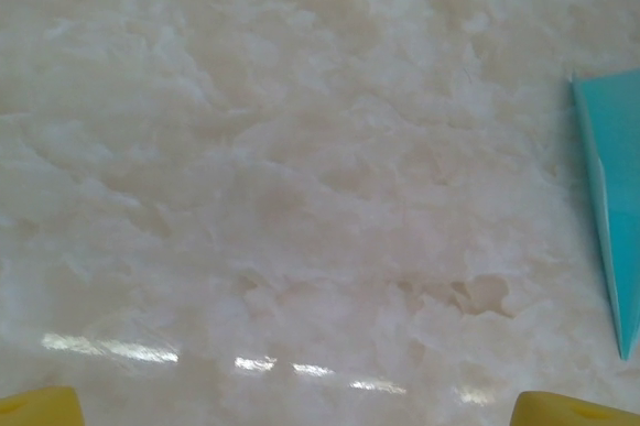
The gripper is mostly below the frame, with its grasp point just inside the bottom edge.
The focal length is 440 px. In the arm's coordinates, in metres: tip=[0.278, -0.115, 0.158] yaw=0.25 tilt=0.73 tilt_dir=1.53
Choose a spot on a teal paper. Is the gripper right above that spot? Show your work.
Teal paper: at (615, 105)
Going straight down, the gripper lands at: (229, 378)
Error right in the picture ≈ 0.248 m
Error up in the picture ≈ 0.177 m
Picture right, in the arm's axes = (cos(yaw), sin(yaw)) = (cos(0.25), sin(0.25)) = (0.969, 0.247)
Picture up, in the arm's axes = (-sin(yaw), cos(yaw)) = (-0.247, 0.969)
Move = error right × picture right + error up × picture up = 0.248 × (0.969, 0.247) + 0.177 × (-0.247, 0.969) = (0.197, 0.233) m
Target = tip + move = (0.278, -0.115) + (0.197, 0.233) = (0.475, 0.118) m
Length of the move = √(0.197² + 0.233²) = 0.305 m
Lined up (within 0.02 m)? 0.305 ≥ 0.02, so no
